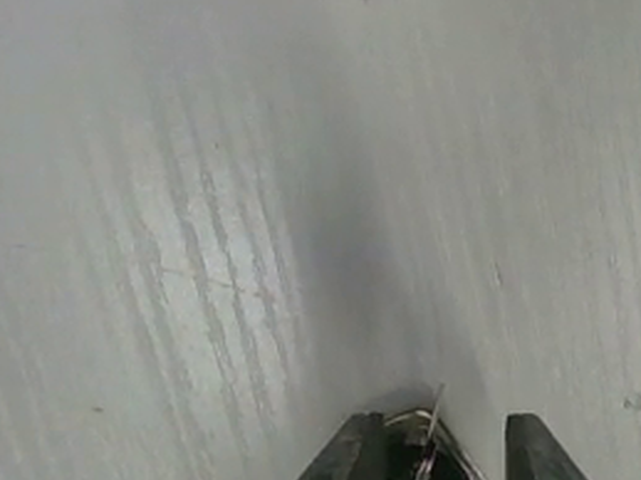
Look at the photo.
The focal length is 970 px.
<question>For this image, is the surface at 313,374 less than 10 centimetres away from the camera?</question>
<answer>No</answer>
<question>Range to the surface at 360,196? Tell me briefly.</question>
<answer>15.8 centimetres or so.</answer>
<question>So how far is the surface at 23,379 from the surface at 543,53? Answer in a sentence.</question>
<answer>The distance is about 10.0 centimetres.</answer>
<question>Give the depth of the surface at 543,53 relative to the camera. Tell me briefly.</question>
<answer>15.3 centimetres, roughly.</answer>
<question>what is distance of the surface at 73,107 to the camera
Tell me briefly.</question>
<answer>Looks like 16.0 centimetres.</answer>
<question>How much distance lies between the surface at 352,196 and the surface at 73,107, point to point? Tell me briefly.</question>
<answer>Somewhere around 4.6 centimetres.</answer>
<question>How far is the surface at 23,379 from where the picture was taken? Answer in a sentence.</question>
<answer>Its depth is about 16.6 centimetres.</answer>
